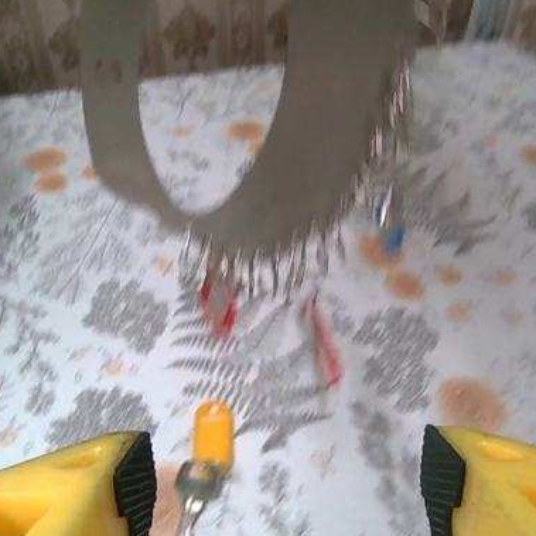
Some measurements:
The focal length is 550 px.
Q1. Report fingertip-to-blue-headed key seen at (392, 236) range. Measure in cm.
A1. ~38.4 centimetres.

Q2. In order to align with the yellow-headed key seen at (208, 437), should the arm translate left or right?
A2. Left.

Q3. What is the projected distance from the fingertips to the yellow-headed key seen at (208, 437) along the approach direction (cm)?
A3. ~17.5 centimetres.

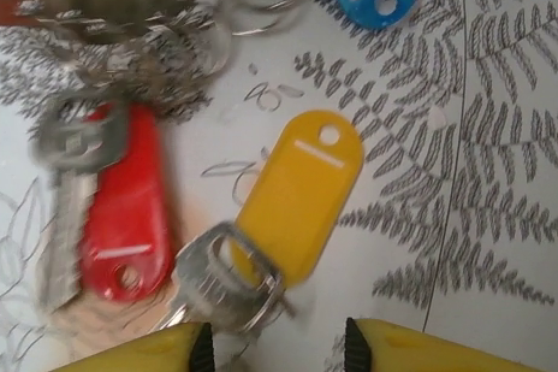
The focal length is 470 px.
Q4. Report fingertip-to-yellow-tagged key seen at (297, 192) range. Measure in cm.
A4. ~3.9 centimetres.

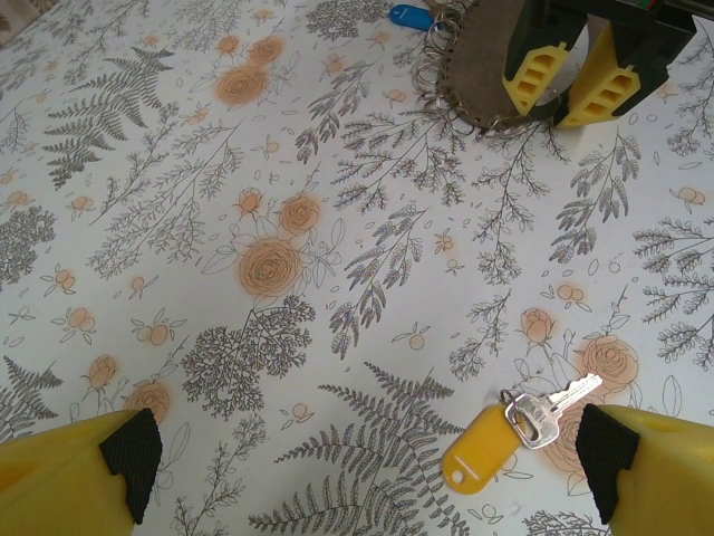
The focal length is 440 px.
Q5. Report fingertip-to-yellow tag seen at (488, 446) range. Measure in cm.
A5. ~14.2 centimetres.

